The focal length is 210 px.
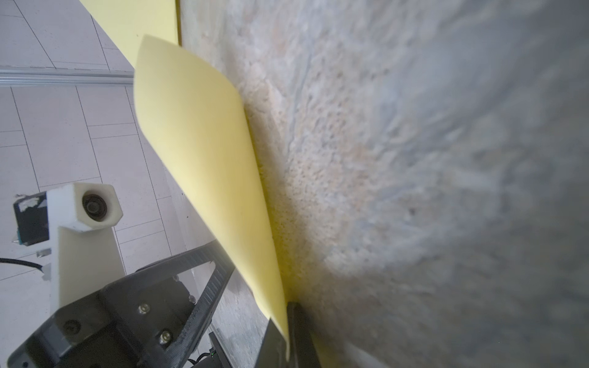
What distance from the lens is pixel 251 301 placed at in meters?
0.160

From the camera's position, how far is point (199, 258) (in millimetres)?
148

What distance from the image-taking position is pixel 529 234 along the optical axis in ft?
0.095

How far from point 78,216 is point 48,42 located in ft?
2.323

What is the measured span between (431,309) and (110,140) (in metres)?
0.897

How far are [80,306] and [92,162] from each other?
2.433 feet

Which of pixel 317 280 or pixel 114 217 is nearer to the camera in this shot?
pixel 317 280

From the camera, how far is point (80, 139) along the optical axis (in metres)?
0.644

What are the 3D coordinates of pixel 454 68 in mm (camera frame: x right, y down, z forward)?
(26, -18, 31)

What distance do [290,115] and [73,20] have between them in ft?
2.473

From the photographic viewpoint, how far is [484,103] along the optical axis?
30 millimetres

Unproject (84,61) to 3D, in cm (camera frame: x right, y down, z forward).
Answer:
(-58.7, -36.6, 60.3)

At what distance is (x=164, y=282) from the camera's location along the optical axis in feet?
0.491

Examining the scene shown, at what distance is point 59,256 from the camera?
128 mm

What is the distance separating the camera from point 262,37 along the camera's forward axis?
0.223 feet

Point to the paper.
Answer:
(207,159)

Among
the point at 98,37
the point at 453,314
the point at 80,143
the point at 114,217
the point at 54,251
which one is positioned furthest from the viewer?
the point at 80,143

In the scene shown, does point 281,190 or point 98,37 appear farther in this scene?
point 98,37
